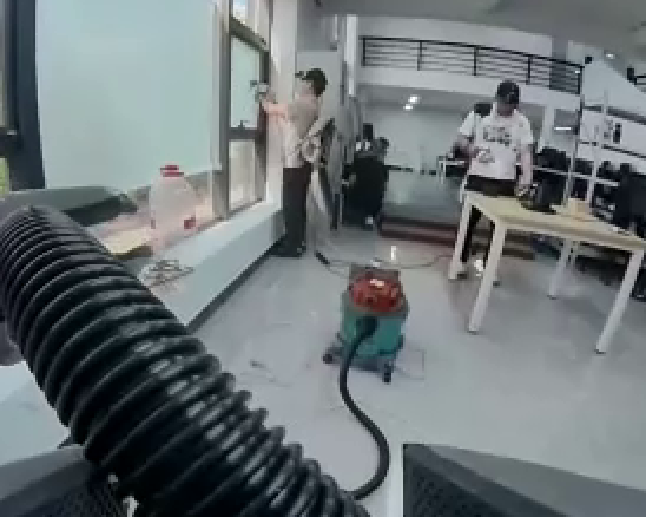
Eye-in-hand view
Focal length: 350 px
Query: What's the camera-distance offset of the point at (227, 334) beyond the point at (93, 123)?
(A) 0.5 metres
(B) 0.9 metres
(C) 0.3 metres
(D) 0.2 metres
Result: (A) 0.5 metres
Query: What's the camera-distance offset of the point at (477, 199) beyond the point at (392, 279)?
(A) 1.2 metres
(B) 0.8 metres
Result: (B) 0.8 metres
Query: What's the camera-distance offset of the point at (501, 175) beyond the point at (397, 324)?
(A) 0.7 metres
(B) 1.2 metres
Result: (B) 1.2 metres
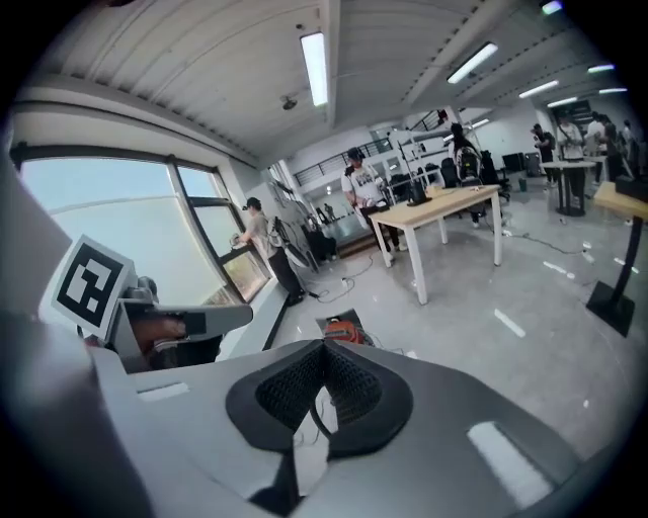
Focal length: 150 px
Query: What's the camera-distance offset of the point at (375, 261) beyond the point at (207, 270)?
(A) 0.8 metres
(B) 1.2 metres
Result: (A) 0.8 metres
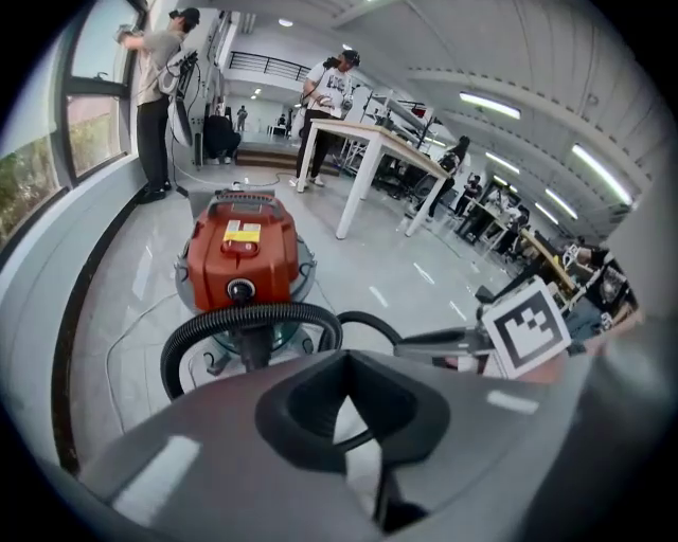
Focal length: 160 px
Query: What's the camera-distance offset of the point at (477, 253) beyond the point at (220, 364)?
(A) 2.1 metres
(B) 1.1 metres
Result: (A) 2.1 metres
